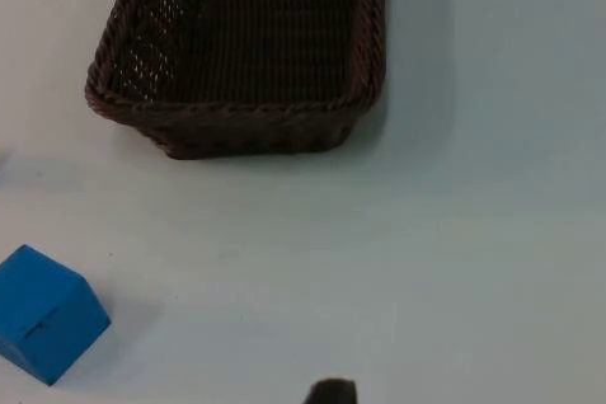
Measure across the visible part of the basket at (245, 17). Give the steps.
Actual size ≈ 19.5 cm
Edges: (104, 27), (385, 27)
Apparent size = 385 − 104 = 281 px
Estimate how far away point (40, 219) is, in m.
0.529
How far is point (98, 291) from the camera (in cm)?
48.8
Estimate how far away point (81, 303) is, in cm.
44.1
